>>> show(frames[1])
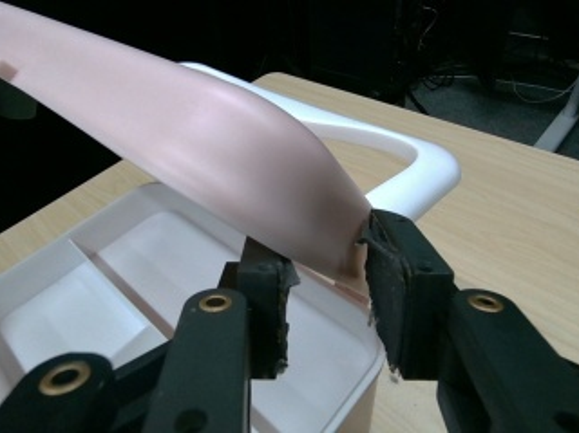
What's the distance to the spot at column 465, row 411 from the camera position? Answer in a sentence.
The camera sees the spot at column 465, row 411 at a depth of 6.6 centimetres.
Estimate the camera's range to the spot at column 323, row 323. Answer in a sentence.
The photo places the spot at column 323, row 323 at a depth of 22.9 centimetres.
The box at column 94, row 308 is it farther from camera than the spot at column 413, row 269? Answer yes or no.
Yes.
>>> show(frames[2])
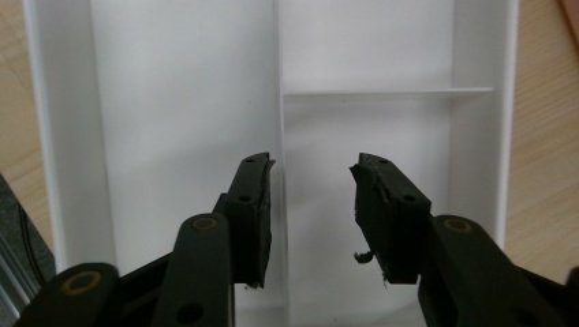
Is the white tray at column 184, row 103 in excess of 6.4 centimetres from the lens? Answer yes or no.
Yes.
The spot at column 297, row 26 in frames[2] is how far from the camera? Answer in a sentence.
The spot at column 297, row 26 in frames[2] appears at a camera distance of 12.1 centimetres.
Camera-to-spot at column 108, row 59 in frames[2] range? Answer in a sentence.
The distance from the camera to the spot at column 108, row 59 in frames[2] is 11.9 centimetres.
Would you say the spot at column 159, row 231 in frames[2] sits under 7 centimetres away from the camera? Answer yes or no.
No.
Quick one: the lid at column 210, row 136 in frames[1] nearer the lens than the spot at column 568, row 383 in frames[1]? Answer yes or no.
No.
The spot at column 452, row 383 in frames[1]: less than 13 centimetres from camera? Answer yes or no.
Yes.
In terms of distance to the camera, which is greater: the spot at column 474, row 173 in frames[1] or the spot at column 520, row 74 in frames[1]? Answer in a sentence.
Of the spot at column 474, row 173 in frames[1] and the spot at column 520, row 74 in frames[1], the one farther from the camera is the spot at column 520, row 74 in frames[1].
